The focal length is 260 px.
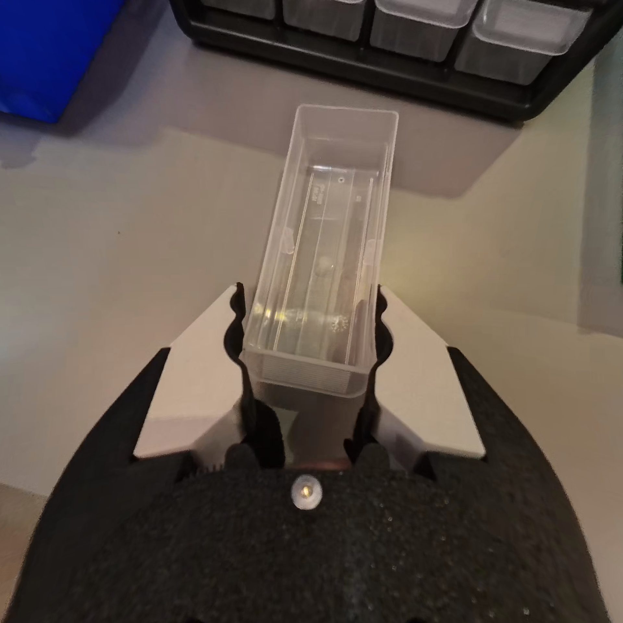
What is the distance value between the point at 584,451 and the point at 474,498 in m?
0.166

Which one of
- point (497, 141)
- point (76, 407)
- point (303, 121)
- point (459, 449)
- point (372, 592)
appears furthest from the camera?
point (497, 141)

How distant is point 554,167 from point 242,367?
0.259m

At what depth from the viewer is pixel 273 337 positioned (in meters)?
0.151

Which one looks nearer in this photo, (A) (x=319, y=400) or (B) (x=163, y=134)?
(A) (x=319, y=400)

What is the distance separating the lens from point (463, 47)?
16.8cm

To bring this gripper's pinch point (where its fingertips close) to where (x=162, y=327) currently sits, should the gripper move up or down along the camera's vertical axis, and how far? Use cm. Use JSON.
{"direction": "down", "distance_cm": 2.5}

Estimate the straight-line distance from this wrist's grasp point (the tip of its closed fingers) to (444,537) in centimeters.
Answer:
12.3

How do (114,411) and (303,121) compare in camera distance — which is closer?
(114,411)

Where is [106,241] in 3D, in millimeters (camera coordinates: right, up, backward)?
(-130, 44, -165)

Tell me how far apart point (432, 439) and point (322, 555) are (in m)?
0.035

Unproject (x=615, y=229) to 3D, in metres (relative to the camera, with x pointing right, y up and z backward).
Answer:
(0.213, 0.057, -0.183)

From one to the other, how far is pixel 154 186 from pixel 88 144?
0.057 m

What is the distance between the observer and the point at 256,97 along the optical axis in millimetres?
194

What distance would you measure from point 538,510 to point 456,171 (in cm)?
20.4

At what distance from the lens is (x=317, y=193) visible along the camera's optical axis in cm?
17.4

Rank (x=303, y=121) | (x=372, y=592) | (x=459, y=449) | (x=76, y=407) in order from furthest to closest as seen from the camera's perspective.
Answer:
(x=303, y=121) > (x=76, y=407) > (x=459, y=449) > (x=372, y=592)

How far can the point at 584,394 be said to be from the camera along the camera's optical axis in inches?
6.22

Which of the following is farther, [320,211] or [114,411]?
[320,211]

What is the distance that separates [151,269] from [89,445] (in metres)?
0.127

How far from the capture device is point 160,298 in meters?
0.160

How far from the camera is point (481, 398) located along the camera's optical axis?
72mm

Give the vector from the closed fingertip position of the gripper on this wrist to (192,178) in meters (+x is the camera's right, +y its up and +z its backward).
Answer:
(-0.080, 0.075, -0.025)

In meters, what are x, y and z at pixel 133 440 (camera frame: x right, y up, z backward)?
(-0.042, -0.031, -0.062)

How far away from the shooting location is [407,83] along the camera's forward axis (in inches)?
7.25

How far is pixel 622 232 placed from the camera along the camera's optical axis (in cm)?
18.3

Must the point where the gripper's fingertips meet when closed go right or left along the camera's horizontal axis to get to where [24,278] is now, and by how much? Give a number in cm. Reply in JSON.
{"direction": "left", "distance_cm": 17.3}
